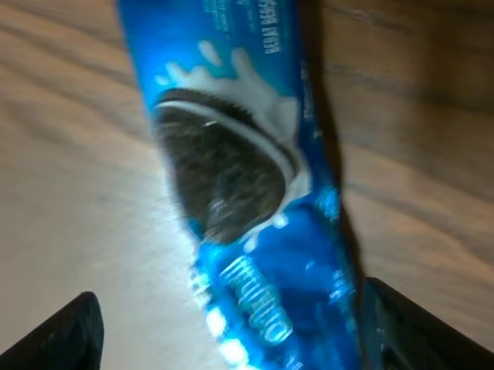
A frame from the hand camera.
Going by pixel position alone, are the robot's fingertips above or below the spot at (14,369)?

Above

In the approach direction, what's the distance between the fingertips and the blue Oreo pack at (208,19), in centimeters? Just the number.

3.0

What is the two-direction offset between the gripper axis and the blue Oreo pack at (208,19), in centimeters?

left 0.3 / up 6.8

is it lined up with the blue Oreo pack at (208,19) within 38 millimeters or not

No

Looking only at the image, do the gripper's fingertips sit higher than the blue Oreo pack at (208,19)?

No

